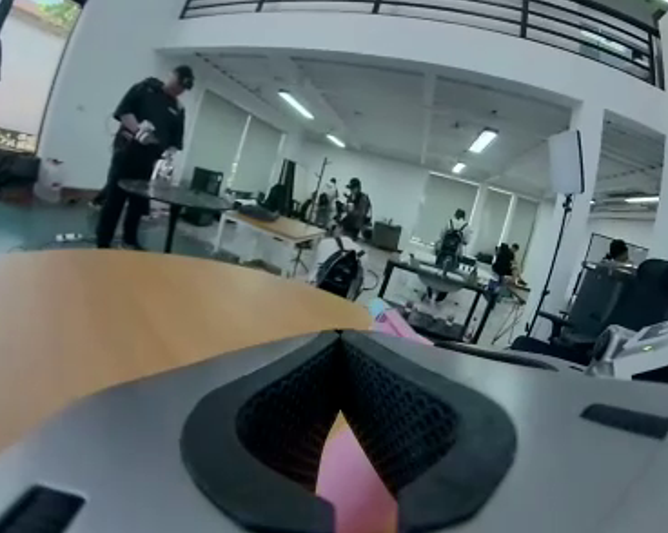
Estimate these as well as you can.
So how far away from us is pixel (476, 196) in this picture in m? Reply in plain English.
Close to 3.86 m.
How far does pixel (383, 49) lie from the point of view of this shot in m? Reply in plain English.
Looks like 1.61 m.
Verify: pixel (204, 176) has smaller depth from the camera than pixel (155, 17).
no
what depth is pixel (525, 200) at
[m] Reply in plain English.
Close to 3.66 m.
